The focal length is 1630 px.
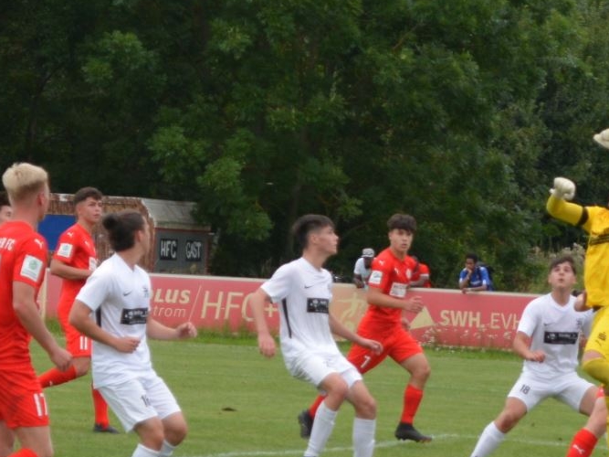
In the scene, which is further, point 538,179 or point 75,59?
point 538,179

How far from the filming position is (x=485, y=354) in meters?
26.9

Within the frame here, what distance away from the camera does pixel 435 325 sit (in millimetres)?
27297

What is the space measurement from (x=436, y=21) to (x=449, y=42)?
1055 mm

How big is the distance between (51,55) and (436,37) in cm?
955

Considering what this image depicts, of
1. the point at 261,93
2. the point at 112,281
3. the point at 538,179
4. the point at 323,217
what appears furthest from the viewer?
the point at 538,179

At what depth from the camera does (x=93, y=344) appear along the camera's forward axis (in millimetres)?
9252

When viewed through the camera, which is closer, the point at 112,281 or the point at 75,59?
the point at 112,281

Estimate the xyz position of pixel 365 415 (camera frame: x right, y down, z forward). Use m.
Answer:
(0.40, 1.23, 10.78)

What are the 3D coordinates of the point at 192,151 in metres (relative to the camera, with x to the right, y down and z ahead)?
(-2.51, -1.73, 36.37)

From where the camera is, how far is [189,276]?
92.8ft

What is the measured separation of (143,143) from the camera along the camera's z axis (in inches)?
1562

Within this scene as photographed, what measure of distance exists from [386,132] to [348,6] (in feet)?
15.7

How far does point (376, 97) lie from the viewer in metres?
38.0

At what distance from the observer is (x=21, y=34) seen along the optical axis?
1606 inches

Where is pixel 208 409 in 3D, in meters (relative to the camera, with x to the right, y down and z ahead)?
(-0.95, 1.80, 16.17)

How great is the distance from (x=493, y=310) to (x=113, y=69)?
44.3 ft

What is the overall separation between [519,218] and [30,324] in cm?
3433

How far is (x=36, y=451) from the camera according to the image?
25.5 feet

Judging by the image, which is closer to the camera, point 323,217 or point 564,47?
point 323,217

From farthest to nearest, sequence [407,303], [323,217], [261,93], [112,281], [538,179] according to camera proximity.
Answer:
[538,179] → [261,93] → [407,303] → [323,217] → [112,281]

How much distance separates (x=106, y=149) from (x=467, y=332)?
16697mm

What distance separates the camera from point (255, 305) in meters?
10.9
